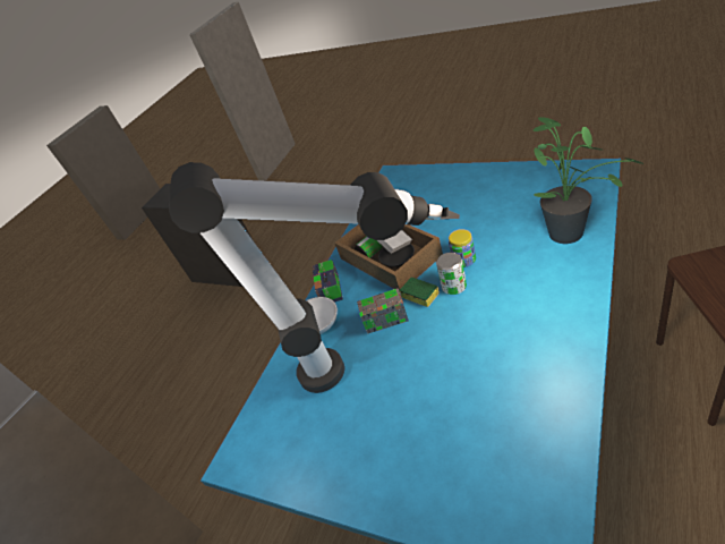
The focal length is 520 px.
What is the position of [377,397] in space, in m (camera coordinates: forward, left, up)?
(1.348, -0.040, -0.326)

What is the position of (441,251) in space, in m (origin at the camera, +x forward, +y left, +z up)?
(1.664, -0.253, 0.067)

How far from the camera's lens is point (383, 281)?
1652 millimetres

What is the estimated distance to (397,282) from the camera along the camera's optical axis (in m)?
1.580

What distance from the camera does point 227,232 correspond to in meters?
1.068

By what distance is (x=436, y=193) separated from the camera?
193.8cm

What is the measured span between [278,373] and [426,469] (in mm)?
533

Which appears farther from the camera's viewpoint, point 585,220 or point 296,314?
point 585,220

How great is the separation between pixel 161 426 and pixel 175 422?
0.236 ft

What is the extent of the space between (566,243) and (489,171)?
501 millimetres

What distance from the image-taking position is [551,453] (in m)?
1.121

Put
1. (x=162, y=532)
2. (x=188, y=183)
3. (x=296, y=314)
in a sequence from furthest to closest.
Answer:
1. (x=162, y=532)
2. (x=296, y=314)
3. (x=188, y=183)

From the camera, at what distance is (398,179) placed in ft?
6.817

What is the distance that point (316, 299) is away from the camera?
5.327 feet

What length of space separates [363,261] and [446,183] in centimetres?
53.1

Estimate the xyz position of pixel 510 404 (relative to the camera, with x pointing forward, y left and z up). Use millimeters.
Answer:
(1232, -352, -314)

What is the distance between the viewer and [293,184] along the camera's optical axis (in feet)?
3.428

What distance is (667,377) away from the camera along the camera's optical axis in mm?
2037

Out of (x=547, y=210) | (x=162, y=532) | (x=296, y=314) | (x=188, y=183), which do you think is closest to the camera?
(x=188, y=183)

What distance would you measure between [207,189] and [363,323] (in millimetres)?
715

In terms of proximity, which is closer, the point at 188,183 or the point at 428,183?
the point at 188,183

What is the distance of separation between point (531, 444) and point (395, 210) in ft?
1.979
